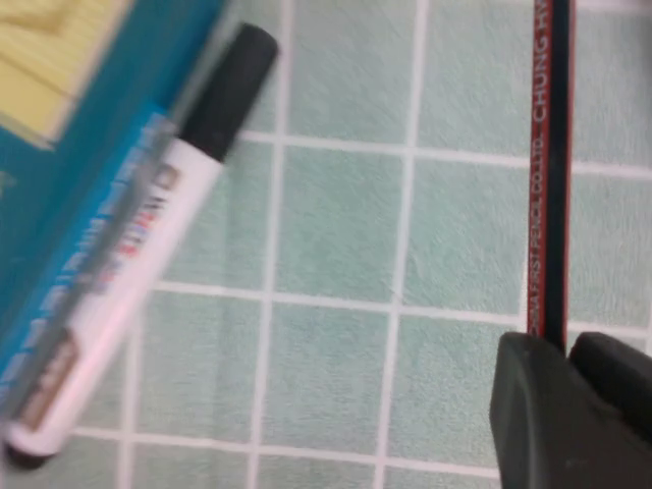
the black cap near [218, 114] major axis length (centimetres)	3.7
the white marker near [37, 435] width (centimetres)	1.5
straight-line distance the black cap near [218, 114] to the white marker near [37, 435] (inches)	4.2
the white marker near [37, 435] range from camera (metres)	0.181
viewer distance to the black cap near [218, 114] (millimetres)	174
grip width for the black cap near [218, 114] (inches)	0.5
